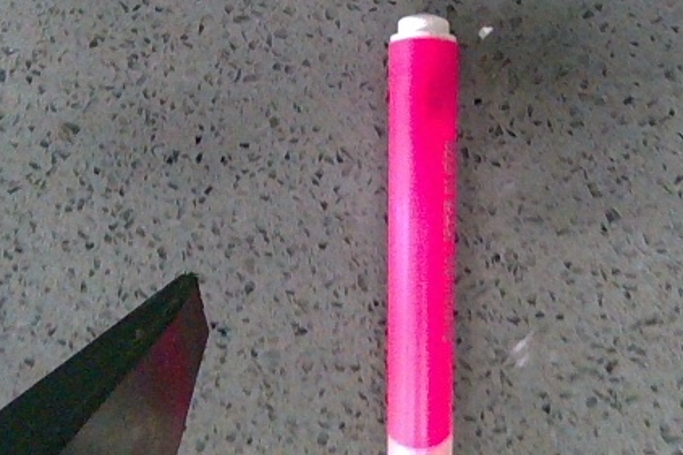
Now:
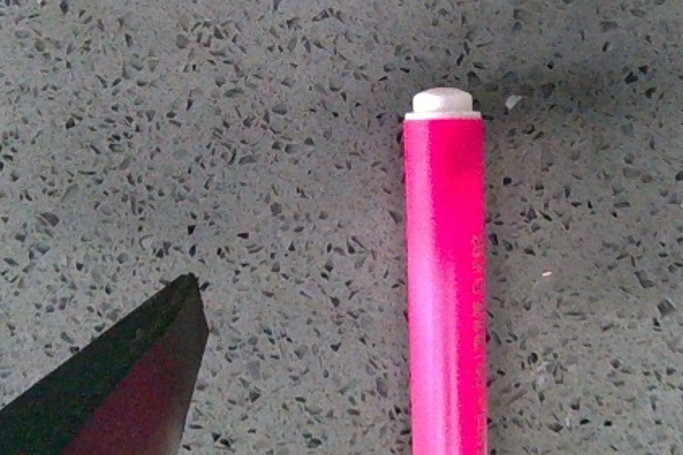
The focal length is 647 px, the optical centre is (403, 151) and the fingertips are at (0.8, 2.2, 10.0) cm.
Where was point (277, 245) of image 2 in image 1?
[274, 154]
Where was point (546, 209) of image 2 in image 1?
[511, 127]
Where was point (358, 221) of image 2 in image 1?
[346, 133]
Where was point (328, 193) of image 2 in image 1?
[321, 108]
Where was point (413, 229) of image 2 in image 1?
[394, 141]
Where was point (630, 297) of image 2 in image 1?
[582, 205]
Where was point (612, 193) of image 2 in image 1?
[569, 114]
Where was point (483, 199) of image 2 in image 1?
[456, 117]
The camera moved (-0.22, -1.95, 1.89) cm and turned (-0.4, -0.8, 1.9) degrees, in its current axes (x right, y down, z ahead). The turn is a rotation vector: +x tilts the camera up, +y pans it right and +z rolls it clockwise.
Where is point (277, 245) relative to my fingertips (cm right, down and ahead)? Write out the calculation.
Same point in image 1: (274, 154)
Lens distortion: small
Corrected for the turn = (274, 154) rotated by (0.4, 0.8, -1.9) degrees = (283, 154)
Parallax in y = 154 - 245 = -91 px
Pixels from centre = 154 - 151 = 3 px
Depth = (focal length × move down - pixels from centre × move ahead) / parallax = (647 × (-1.95) - 3 × 1.89) / (-91) = (-1261.65 - 5.67) / (-91) = -1267.32 / (-91) = 13.9 cm
Right of the camera = (x - centre x) × depth / focal length = (277 - 403) × 13.9 / 647 = -2.7 cm
Down from the camera = (y - centre y) × depth / focal length = (245 - 151) × 13.9 / 647 = 2.0 cm
From the fingertips = (right, down, depth) - fingertips = (-2.7, 2.0, 13.9) - (0.8, 2.2, 10.0) = (-3.5, -0.2, 3.9) cm
If I closed now, would that point be between the fingertips? no
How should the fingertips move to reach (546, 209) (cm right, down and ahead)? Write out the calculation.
Same point in image 1: (511, 127)
Lens distortion: small
Corrected for the turn = (511, 127) rotated by (0.4, 0.8, -1.9) degrees = (519, 119)
Parallax in y = 119 - 209 = -90 px
Pixels from centre = 119 - 151 = -32 px
Depth = (focal length × move down - pixels from centre × move ahead) / parallax = (647 × (-1.95) - (-32) × 1.89) / (-90) = (-1261.65 - (-60.48)) / (-90) = -1201.17 / (-90) = 13.3 cm
Right of the camera = (x - centre x) × depth / focal length = (546 - 403) × 13.3 / 647 = 2.9 cm
Down from the camera = (y - centre y) × depth / focal length = (209 - 151) × 13.3 / 647 = 1.2 cm
From the fingertips = (right, down, depth) - fingertips = (2.9, 1.2, 13.3) - (0.8, 2.2, 10.0) = (2.1, -1.0, 3.3) cm
If I closed now, would that point be between the fingertips? no
